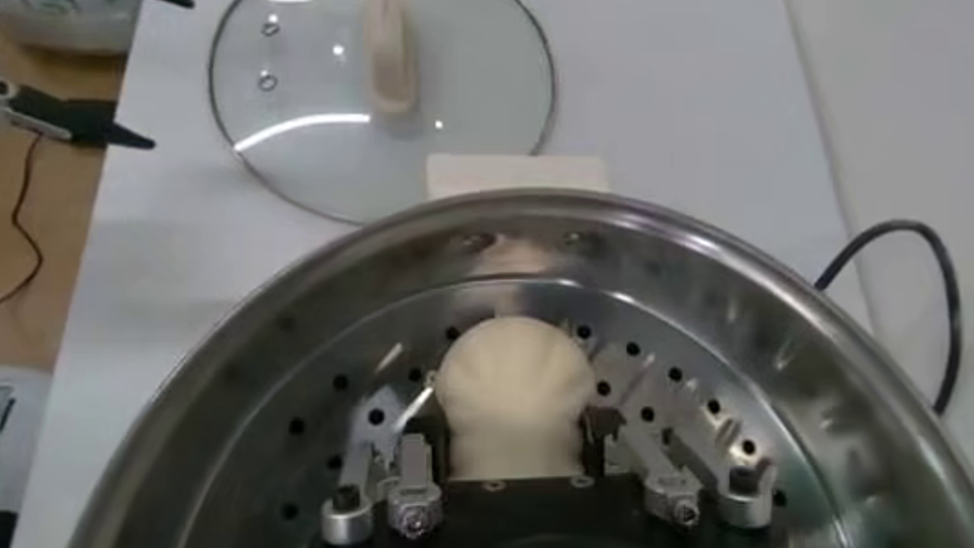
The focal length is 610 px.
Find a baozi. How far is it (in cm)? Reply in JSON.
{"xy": [513, 396], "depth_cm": 22.3}
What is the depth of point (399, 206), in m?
0.45
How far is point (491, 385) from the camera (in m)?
0.23
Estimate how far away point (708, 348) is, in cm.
26.9
